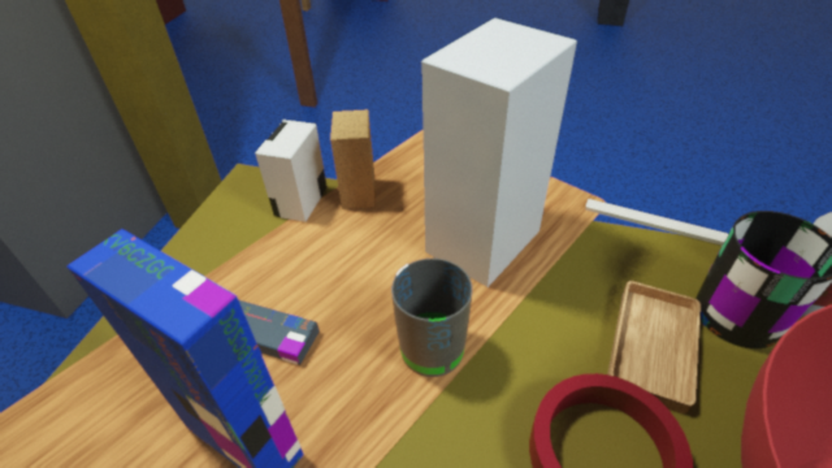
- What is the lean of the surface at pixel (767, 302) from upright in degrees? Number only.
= 1
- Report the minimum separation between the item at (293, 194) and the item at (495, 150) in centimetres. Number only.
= 12.7
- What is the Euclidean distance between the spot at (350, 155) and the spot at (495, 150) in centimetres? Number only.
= 17.3
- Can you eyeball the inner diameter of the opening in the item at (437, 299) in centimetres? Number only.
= 5.3
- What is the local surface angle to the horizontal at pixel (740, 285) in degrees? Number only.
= 89
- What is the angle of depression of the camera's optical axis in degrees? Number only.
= 44
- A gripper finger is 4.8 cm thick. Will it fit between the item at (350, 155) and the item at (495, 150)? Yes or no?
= Yes.
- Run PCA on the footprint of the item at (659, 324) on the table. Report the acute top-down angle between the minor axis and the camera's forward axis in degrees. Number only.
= 66
